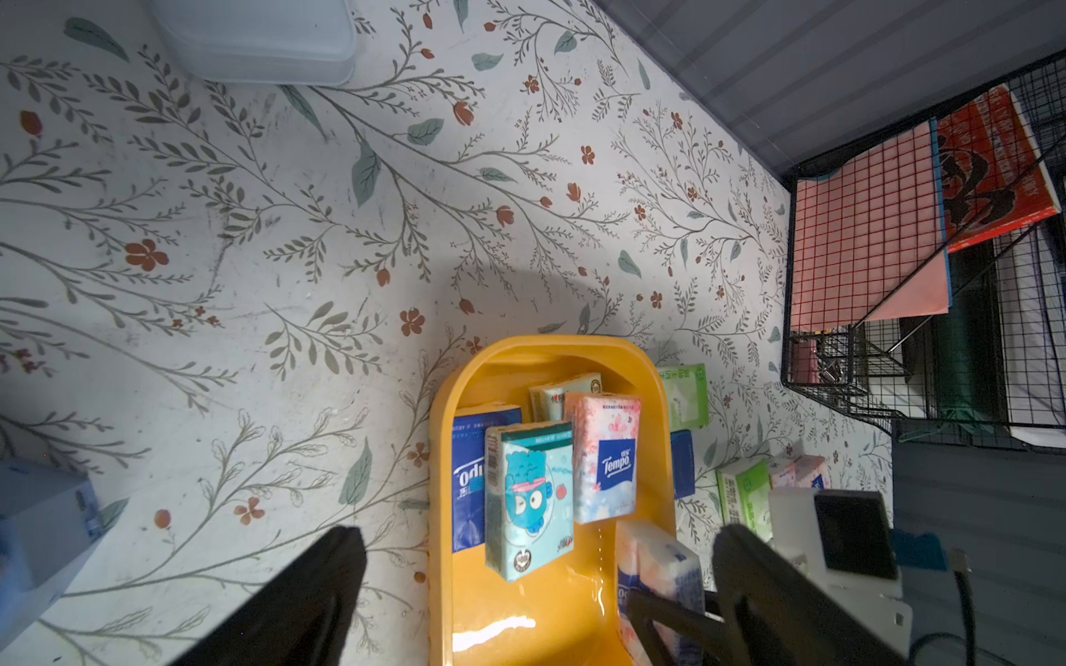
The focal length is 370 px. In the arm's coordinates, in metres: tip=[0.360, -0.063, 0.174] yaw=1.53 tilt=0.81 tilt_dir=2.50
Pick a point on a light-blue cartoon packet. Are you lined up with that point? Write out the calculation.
Light-blue cartoon packet: at (527, 495)
Going straight down, the gripper lands at: (401, 461)
Error right in the image ≈ 0.056 m
Error up in the image ≈ -0.014 m
Image right, in the arm's axes = (cos(yaw), sin(yaw)) = (cos(1.53), sin(1.53)) = (0.041, 0.999)
Image up, in the arm's axes = (-sin(yaw), cos(yaw)) = (-0.999, 0.041)
Move = error right × image right + error up × image up = 0.056 × (0.041, 0.999) + (-0.014) × (-0.999, 0.041) = (0.016, 0.055) m
Target = tip + move = (0.360, -0.063) + (0.016, 0.055) = (0.376, -0.008) m
Distance to move = √(0.016² + 0.055²) = 0.057 m
Lined up (within 0.02 m)? 0.057 ≥ 0.02, so no
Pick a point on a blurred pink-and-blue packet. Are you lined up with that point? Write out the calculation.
Blurred pink-and-blue packet: at (658, 566)
Going straight down, the gripper lands at: (401, 461)
Error right in the image ≈ 0.134 m
Error up in the image ≈ -0.057 m
Image right, in the arm's axes = (cos(yaw), sin(yaw)) = (cos(1.53), sin(1.53)) = (0.041, 0.999)
Image up, in the arm's axes = (-sin(yaw), cos(yaw)) = (-0.999, 0.041)
Move = error right × image right + error up × image up = 0.134 × (0.041, 0.999) + (-0.057) × (-0.999, 0.041) = (0.062, 0.132) m
Target = tip + move = (0.360, -0.063) + (0.062, 0.132) = (0.422, 0.069) m
Distance to move = √(0.062² + 0.132²) = 0.146 m
Lined up (within 0.02 m)? 0.146 ≥ 0.02, so no
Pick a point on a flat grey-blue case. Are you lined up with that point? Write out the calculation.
Flat grey-blue case: at (259, 39)
Going straight down, the gripper lands at: (401, 461)
Error right in the image ≈ -0.086 m
Error up in the image ≈ 0.198 m
Image right, in the arm's axes = (cos(yaw), sin(yaw)) = (cos(1.53), sin(1.53)) = (0.041, 0.999)
Image up, in the arm's axes = (-sin(yaw), cos(yaw)) = (-0.999, 0.041)
Move = error right × image right + error up × image up = -0.086 × (0.041, 0.999) + 0.198 × (-0.999, 0.041) = (-0.201, -0.078) m
Target = tip + move = (0.360, -0.063) + (-0.201, -0.078) = (0.159, -0.141) m
Distance to move = √((-0.201)² + (-0.078)²) = 0.216 m
Lined up (within 0.02 m)? 0.216 ≥ 0.02, so no
